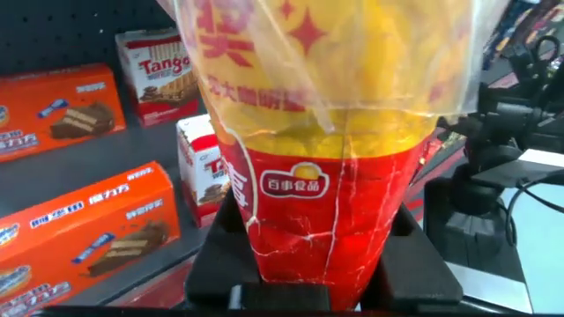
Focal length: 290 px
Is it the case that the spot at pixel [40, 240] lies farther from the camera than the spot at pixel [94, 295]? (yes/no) No
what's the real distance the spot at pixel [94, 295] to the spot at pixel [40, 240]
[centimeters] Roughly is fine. Around 8 cm
